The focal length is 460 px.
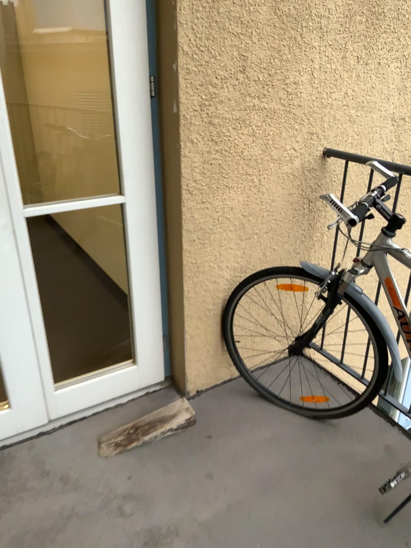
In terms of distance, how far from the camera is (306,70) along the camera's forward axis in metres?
1.79

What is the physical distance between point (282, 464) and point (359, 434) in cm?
36

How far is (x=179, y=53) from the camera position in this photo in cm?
151

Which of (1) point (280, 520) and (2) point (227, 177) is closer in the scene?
(1) point (280, 520)

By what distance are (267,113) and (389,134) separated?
743mm

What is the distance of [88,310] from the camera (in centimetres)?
281

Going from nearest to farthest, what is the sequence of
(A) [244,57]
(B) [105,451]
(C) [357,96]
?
1. (A) [244,57]
2. (B) [105,451]
3. (C) [357,96]

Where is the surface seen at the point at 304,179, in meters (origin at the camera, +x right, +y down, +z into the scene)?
(0.43, -0.38, 1.99)

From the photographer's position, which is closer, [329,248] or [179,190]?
[179,190]

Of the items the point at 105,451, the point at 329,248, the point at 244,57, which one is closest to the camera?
the point at 244,57

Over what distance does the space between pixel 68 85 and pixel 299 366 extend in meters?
2.26

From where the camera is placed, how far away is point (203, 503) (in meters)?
1.57

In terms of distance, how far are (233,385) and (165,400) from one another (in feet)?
1.07

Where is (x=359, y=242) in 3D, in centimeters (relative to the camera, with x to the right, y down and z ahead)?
(49, -8, 146)

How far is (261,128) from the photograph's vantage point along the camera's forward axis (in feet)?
5.83

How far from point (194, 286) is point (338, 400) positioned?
2.73 feet

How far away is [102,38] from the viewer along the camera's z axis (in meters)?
2.78

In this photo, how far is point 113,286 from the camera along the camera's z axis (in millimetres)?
3064

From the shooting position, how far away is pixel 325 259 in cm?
218

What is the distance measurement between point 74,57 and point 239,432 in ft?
8.01

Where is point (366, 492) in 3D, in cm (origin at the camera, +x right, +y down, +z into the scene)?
(56, 78, 160)

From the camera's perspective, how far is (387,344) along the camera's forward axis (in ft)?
5.49

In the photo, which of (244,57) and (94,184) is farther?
(94,184)
